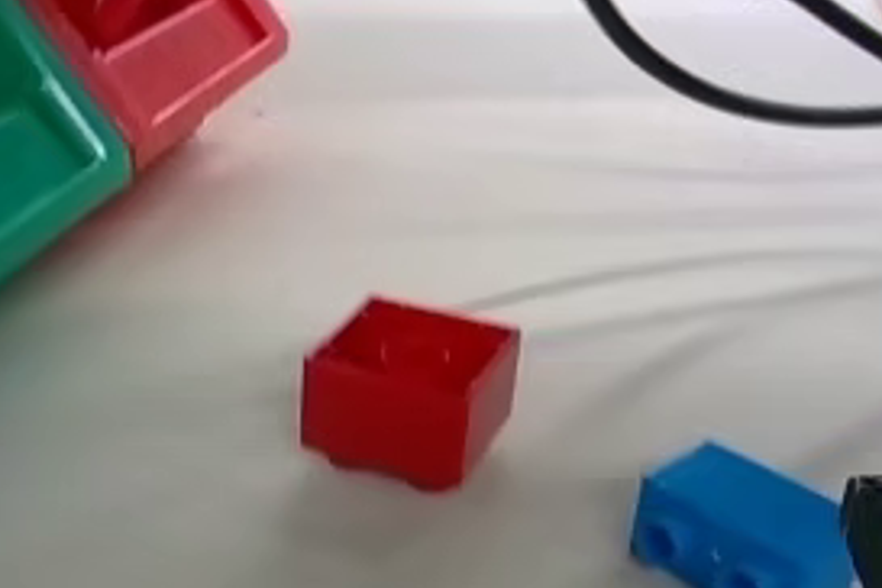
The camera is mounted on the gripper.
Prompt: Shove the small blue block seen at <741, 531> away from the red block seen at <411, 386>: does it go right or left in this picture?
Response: right

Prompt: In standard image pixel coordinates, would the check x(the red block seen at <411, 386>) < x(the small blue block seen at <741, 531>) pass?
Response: yes

